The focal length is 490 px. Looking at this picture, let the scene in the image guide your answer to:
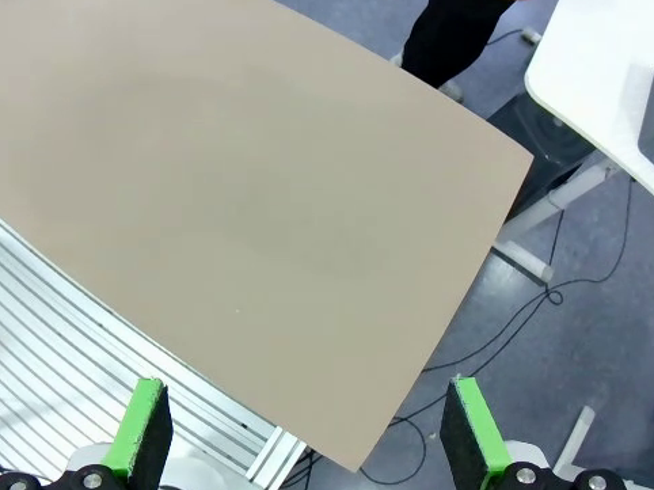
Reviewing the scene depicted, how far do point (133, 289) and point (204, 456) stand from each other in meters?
0.308

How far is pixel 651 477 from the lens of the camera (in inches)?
61.00

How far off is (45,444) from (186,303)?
411mm

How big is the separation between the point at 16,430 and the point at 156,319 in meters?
0.401

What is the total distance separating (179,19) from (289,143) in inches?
12.88

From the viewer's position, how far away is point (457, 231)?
2.484 feet

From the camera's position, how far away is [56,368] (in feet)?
2.524

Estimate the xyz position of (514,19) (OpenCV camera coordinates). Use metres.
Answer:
(0.883, -1.040, 2.011)

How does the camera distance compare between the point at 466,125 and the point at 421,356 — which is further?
the point at 466,125

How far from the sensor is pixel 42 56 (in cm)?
76.5

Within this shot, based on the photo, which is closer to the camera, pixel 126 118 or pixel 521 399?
pixel 126 118

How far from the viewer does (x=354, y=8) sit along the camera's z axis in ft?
6.278

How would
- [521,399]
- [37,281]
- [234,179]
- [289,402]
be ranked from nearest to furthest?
1. [289,402]
2. [234,179]
3. [37,281]
4. [521,399]

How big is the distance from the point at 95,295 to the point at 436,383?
4.069ft

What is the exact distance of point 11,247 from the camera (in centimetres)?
81.2

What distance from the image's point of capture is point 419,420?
1.572m

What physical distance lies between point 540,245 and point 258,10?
4.470 feet

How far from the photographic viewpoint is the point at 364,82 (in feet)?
2.647

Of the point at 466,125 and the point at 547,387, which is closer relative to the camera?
the point at 466,125

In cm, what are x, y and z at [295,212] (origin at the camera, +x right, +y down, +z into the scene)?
(-4.7, -4.9, 73.7)

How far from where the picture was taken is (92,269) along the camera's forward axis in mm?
684

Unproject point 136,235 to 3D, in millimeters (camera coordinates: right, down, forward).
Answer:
(-286, -15, 704)

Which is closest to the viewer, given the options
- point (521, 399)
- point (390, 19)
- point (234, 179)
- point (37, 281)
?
point (234, 179)
